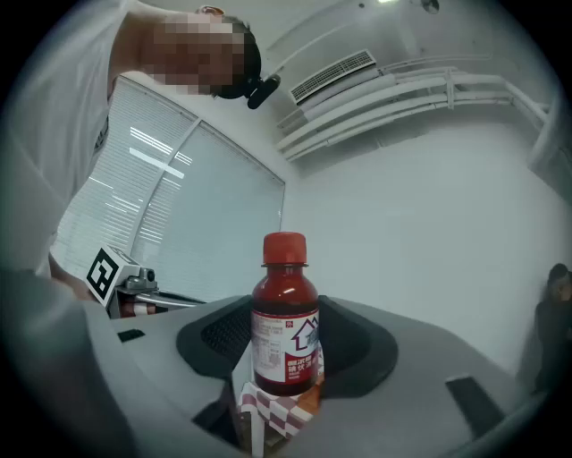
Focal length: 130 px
distance the surface at (381,195) and the surface at (337,237)
A rough figure will do. Spell it out.

Five hundred sixty-three millimetres

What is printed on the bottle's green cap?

The cap is red, not green.

how far is the surface at (374,288) from the surface at (281,155) in real life
A rough figure will do. Spell it out.

One thousand six hundred seventy-nine millimetres

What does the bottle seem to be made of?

Plastic

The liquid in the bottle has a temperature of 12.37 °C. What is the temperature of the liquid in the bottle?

The liquid in the bottle is at 12.37 °C.

Judge whether the surface at (337,237) lies more than 2500 millimetres away from the camera.

No

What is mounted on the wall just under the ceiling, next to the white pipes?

A long vent grille

Distance of the bottle near (283,309) relative to the surface at (385,127)? A rough figure will do. Spell it out.

Two thousand sixteen millimetres

